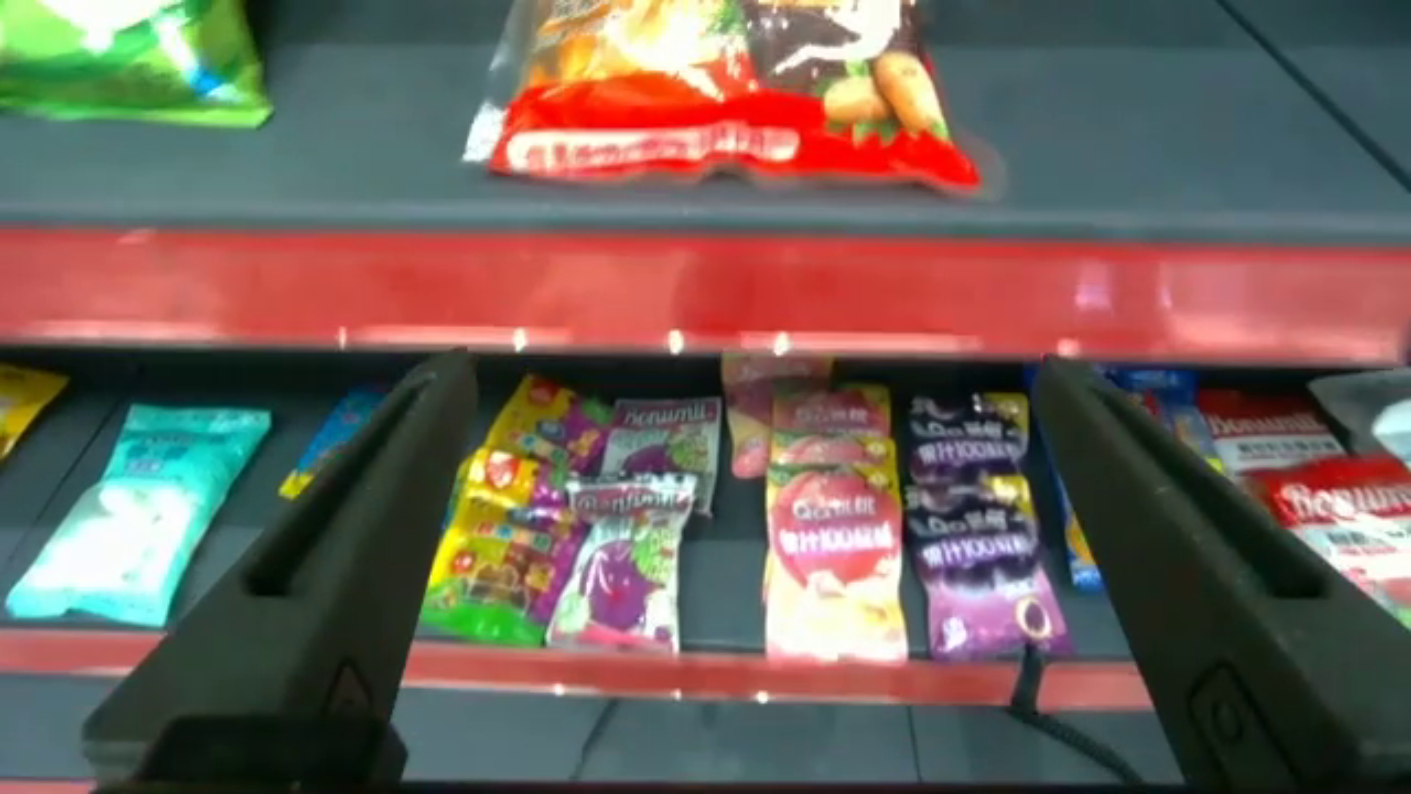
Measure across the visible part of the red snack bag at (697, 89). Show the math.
Actual size ~ 14.8 cm
Edges: (518, 84), (937, 96)
Size in pixels = sqrt((937 - 518)**2 + (96 - 84)**2) = 419 px
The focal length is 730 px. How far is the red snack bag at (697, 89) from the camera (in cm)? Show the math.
Distance = focal length * actual size / size in pixels = 730 * 14.8 / 419 = 25.8 cm
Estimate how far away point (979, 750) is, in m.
0.898
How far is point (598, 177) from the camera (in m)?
0.262
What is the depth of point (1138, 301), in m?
0.245
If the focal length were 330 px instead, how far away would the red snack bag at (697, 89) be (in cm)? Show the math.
Distance = focal length * actual size / size in pixels = 330 * 14.8 / 419 = 11.7 cm
